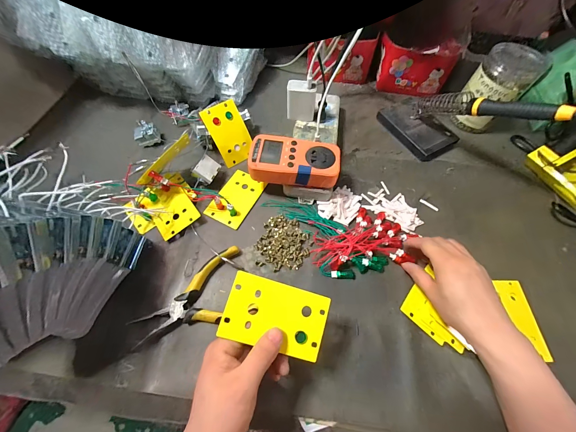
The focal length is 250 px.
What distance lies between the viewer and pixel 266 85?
52.5cm

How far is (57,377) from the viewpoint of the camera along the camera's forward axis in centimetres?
27.9

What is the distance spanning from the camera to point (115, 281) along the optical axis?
308mm

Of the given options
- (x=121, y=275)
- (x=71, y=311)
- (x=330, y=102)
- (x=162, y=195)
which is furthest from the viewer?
(x=330, y=102)

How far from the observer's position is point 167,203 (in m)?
0.371

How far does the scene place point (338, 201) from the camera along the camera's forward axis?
374mm

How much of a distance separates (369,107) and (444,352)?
1.429ft

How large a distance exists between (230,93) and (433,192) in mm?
409

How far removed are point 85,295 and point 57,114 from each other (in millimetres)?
387

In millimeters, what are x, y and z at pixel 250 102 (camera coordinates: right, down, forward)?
(-74, -228, 497)

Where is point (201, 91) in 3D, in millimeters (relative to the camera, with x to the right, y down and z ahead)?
(-164, -235, 465)

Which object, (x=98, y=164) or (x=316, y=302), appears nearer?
(x=316, y=302)

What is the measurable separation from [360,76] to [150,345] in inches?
23.26

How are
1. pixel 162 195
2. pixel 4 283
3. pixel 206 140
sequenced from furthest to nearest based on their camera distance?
pixel 206 140
pixel 162 195
pixel 4 283

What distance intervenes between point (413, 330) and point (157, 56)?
527 mm

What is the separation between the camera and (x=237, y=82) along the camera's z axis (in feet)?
1.528

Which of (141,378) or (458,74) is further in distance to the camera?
(458,74)

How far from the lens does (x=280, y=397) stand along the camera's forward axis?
0.270m

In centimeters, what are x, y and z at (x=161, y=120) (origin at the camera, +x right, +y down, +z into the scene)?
(-23.9, -18.1, 46.9)

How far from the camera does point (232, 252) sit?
33.3cm

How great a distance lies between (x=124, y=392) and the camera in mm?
266

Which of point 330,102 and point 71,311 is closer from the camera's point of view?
point 71,311

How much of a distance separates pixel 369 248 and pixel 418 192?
154 millimetres
